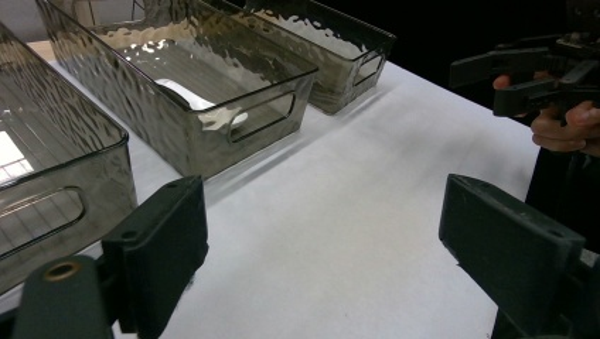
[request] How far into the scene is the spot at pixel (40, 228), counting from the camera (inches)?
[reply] 8 in
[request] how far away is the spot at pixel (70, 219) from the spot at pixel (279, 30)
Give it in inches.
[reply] 11 in
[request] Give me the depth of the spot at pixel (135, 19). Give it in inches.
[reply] 16 in
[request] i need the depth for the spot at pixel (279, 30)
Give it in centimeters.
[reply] 37 cm
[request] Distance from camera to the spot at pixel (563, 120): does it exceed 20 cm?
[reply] Yep
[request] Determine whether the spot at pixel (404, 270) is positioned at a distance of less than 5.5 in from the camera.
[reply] Nope
